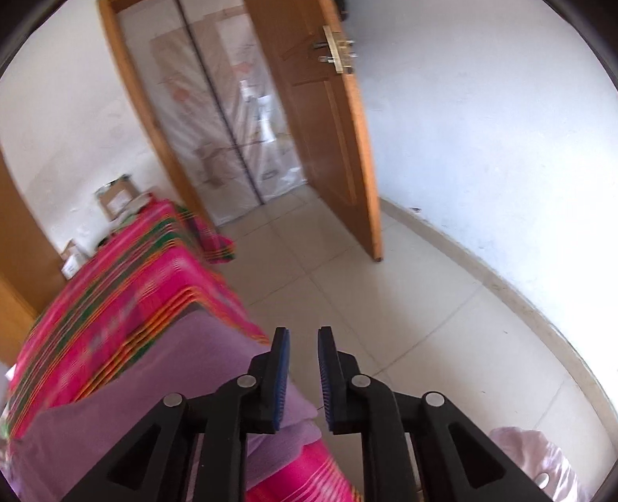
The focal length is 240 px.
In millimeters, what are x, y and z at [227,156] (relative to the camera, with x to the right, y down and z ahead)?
(-565, -679, 1547)

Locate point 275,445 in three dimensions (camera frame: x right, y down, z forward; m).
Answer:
(-0.019, 0.112, 0.105)

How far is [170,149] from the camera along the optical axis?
3.736 ft

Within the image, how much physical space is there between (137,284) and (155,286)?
53 mm

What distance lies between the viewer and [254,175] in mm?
1716

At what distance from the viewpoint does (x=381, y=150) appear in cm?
114.0

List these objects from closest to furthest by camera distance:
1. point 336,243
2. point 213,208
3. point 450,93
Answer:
point 450,93 → point 336,243 → point 213,208

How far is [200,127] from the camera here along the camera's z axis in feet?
4.425

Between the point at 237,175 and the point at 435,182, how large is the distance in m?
1.317

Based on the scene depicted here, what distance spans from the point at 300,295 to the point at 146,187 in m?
1.071

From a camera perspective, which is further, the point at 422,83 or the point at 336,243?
the point at 336,243

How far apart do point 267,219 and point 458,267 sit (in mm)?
1255

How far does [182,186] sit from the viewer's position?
125.0 cm

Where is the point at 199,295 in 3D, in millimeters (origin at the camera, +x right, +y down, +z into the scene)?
(-113, 45, 229)

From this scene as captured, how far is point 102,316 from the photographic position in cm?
23.9

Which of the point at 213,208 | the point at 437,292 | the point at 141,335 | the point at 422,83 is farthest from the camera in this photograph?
the point at 213,208

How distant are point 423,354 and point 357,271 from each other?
0.495 metres

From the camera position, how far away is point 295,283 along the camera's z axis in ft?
3.840

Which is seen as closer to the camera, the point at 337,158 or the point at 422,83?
the point at 422,83

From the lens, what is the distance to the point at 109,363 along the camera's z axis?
0.569 feet

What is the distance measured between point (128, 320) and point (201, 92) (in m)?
1.590

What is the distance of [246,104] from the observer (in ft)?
4.626
